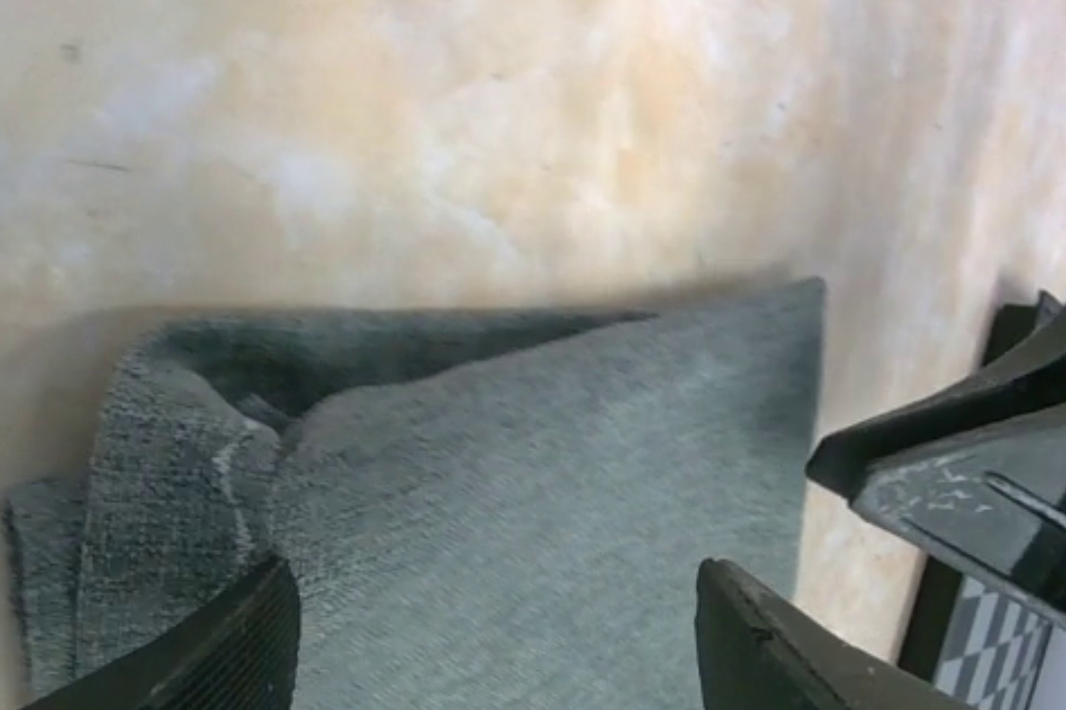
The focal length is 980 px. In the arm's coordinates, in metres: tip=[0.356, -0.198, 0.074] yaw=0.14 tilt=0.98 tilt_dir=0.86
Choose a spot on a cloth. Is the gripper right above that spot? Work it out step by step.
Cloth: pixel (492, 469)
Spot straight below the gripper: (316, 518)
Offset right in the picture ≈ 0.050 m
Offset up in the picture ≈ -0.003 m
Picture right, in the arm's axes = (cos(yaw), sin(yaw)) = (cos(0.14), sin(0.14)) = (0.990, 0.140)
Picture up, in the arm's axes = (-sin(yaw), cos(yaw)) = (-0.140, 0.990)
Move = offset right * picture right + offset up * picture up = 0.050 * (0.990, 0.140) + (-0.003) * (-0.140, 0.990) = (0.050, 0.004) m
Goal = tip + move = (0.356, -0.198) + (0.050, 0.004) = (0.406, -0.194) m
Distance to move = sqrt(0.050^2 + 0.004^2) = 0.050 m
Lined up (within 0.02 m)? 0.050 >= 0.02, so no
